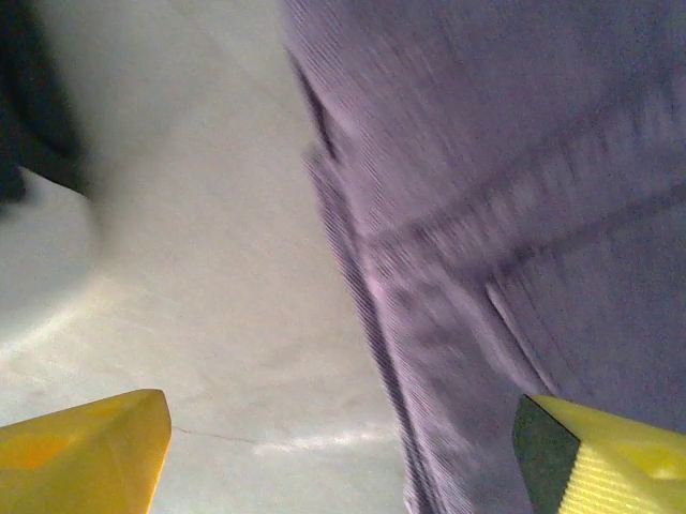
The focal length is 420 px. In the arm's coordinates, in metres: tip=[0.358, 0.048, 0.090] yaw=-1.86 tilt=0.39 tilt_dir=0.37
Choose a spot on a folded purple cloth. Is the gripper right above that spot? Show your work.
Folded purple cloth: pixel (504, 214)
Spot straight below the gripper: (389, 320)
Error right in the image: about 0.040 m
Error up in the image: about 0.041 m
Image right, in the arm's axes = (cos(yaw), sin(yaw)) = (cos(-1.86), sin(-1.86)) = (-0.285, -0.958)
Image up, in the arm's axes = (-sin(yaw), cos(yaw)) = (0.958, -0.285)
Move = error right * image right + error up * image up = 0.040 * (-0.285, -0.958) + 0.041 * (0.958, -0.285) = (0.028, -0.050) m
Goal = tip + move = (0.358, 0.048) + (0.028, -0.050) = (0.386, -0.002) m
Length of the move = sqrt(0.028^2 + (-0.050)^2) = 0.057 m
Lined up (within 0.02 m)? 0.057 >= 0.02, so no
